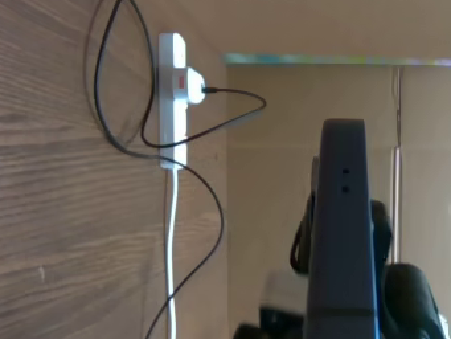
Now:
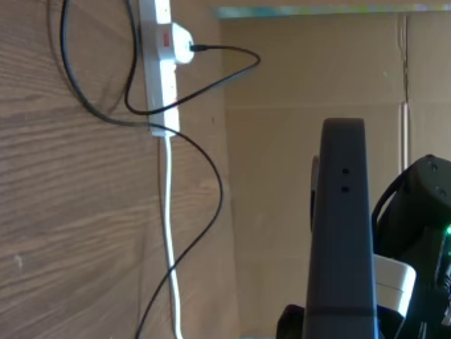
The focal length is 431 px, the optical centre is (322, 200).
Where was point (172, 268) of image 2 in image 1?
[172, 294]
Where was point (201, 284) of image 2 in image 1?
[195, 312]
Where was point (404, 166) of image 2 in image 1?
[394, 207]
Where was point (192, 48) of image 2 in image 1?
[203, 90]
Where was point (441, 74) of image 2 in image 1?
[431, 123]
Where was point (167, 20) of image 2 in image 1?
[182, 64]
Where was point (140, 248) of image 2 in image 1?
[144, 272]
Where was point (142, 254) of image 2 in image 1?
[144, 278]
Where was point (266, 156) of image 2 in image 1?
[264, 193]
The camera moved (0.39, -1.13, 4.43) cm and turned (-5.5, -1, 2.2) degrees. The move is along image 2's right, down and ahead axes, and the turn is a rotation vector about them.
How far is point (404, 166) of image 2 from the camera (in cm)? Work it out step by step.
Match in image 1: (394, 207)
Lens distortion: small
Corrected for the turn = (394, 207) rotated by (5.5, 1, -2.2) degrees = (401, 163)
Disparity in x = 401 - 404 = -3 px, too small to triangulate
Depth by eye: about 107.7 cm
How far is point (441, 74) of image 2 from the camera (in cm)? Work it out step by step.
Match in image 1: (431, 123)
Lens distortion: small
Corrected for the turn = (431, 123) rotated by (5.5, 1, -2.2) degrees = (438, 75)
Disparity in x = 438 - 441 = -3 px, too small to triangulate
Depth by eye: about 104.7 cm
